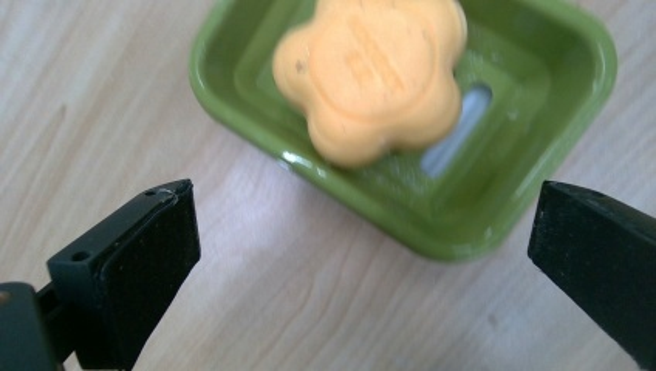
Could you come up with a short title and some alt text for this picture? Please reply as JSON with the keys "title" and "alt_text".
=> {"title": "Flower in a Green Dish", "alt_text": "A pale orange flower-shaped object sits in a green dish on a light wood-grain surface, with two black gripper fingers in the foreground."}
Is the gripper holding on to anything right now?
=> No, it's empty.
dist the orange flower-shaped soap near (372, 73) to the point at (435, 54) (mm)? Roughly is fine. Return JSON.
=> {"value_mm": 19}
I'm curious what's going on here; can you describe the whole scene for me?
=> A glossy green dish with rounded corners rests on a light wood-grain surface, and a pale orange, flower-shaped piece that looks like soap sits inside it. Two black gripper fingers reach in from the left and right, spread apart with nothing between them. The dish has a slot in its bottom and is partly cut off by the top of the picture.
